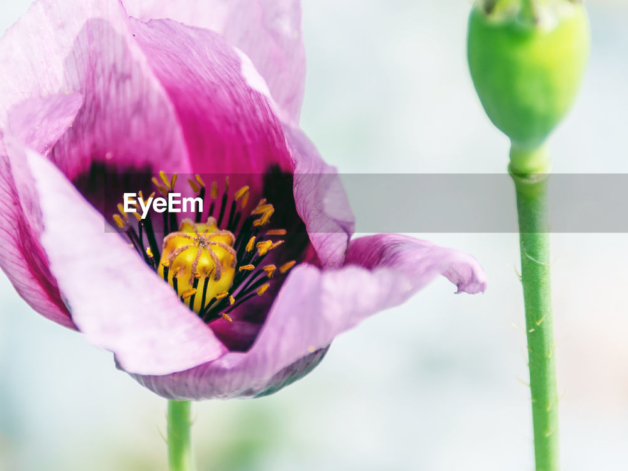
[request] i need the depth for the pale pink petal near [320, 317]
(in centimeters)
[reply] Depth: 25.2 cm.
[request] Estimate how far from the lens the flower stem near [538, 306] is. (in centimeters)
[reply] 24.1 cm.
